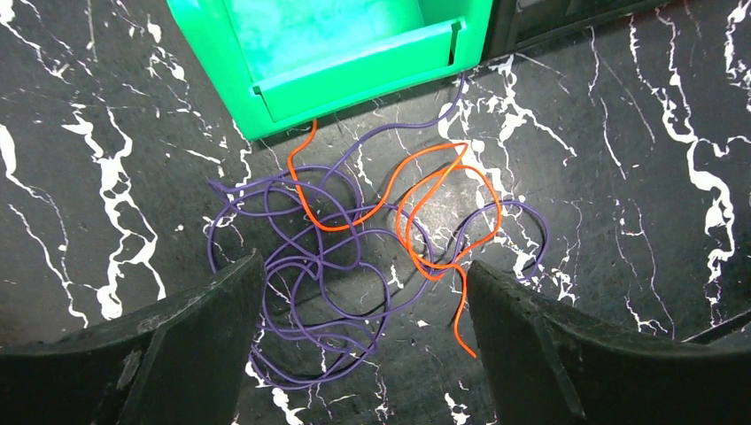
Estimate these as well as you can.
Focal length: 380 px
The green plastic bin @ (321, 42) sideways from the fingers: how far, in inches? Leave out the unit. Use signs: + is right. -0.9
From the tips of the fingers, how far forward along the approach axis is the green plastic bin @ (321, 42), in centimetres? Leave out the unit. 11.7
